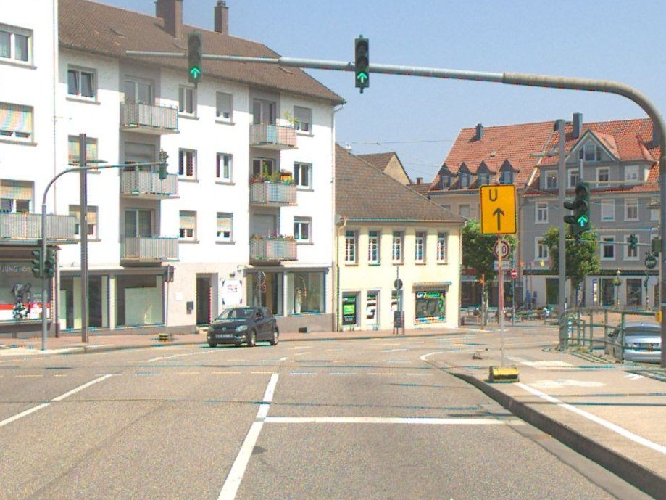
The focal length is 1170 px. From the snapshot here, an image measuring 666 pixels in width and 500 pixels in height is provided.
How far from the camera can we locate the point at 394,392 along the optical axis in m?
17.3

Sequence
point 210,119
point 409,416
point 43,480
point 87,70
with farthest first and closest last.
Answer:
point 210,119
point 87,70
point 409,416
point 43,480

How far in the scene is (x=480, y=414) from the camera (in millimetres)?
14766

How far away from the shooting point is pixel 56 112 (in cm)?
4763

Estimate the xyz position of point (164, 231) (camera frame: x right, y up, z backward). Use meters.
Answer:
(-7.81, 0.82, -54.75)

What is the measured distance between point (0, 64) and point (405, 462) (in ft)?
126

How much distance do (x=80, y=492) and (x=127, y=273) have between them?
44.3m

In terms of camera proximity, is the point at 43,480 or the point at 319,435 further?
the point at 319,435

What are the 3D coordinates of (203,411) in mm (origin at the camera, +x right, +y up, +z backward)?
(-1656, -1963, -15012)

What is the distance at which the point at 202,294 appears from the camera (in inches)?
2309

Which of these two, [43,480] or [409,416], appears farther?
[409,416]

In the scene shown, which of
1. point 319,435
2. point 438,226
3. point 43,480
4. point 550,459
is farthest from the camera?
point 438,226

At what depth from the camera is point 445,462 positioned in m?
10.4

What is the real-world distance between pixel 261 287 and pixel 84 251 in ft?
45.3

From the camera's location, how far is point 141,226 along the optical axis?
53979mm

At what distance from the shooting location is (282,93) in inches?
2463

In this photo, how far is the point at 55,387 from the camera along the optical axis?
1865cm

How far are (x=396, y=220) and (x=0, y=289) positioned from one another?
1182 inches

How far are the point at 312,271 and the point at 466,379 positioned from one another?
147ft

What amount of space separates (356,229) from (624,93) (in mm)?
46119

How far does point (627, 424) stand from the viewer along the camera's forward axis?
11.9m

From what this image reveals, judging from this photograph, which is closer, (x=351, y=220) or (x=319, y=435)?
(x=319, y=435)

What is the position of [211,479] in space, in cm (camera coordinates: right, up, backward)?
(-98, -175, -939)
